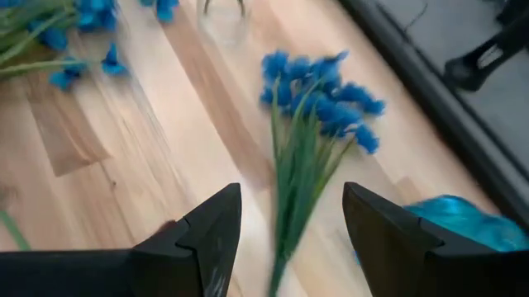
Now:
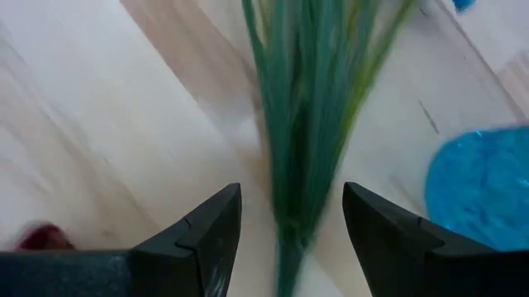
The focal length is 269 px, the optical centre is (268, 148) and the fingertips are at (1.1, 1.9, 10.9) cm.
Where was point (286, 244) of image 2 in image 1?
[278, 254]
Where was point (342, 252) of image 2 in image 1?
[307, 265]
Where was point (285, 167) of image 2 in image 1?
[282, 216]
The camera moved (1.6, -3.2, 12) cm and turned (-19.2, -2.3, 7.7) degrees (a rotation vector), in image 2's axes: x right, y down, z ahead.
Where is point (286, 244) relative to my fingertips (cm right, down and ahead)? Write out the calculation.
In image 1: (278, 254)
Lens distortion: small
Without the rotation = (278, 254) rotated by (19.2, 2.3, -7.7) degrees = (295, 156)
Shift in y = 156 - 244 = -88 px
Pixels from centre = 156 - 148 = 8 px
Depth = (focal length × move down - pixels from centre × move ahead) / shift = (269 × (-3.2) - 8 × 12) / (-88) = (-860.8 - 96) / (-88) = -956.8 / (-88) = 10.9 cm
Right of the camera = (x - centre x) × depth / focal length = (286 - 268) × 10.9 / 269 = 0.7 cm
Down from the camera = (y - centre y) × depth / focal length = (244 - 148) × 10.9 / 269 = 3.9 cm
Offset = (right, down, depth) - fingertips = (0.7, 3.9, 10.9) - (1.1, 1.9, 10.9) = (-0.4, 2.0, 0.0) cm
Between the fingers? no
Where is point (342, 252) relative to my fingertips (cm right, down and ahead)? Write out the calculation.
In image 1: (307, 265)
Lens distortion: small
Without the rotation = (307, 265) rotated by (19.2, 2.3, -7.7) degrees = (323, 163)
Shift in y = 163 - 252 = -89 px
Pixels from centre = 163 - 148 = 15 px
Depth = (focal length × move down - pixels from centre × move ahead) / shift = (269 × (-3.2) - 15 × 12) / (-89) = (-860.8 - 180) / (-89) = -1040.8 / (-89) = 11.7 cm
Right of the camera = (x - centre x) × depth / focal length = (342 - 268) × 11.7 / 269 = 3.2 cm
Down from the camera = (y - centre y) × depth / focal length = (252 - 148) × 11.7 / 269 = 4.5 cm
Offset = (right, down, depth) - fingertips = (3.2, 4.5, 11.7) - (1.1, 1.9, 10.9) = (2.1, 2.6, 0.8) cm
Between the fingers? no
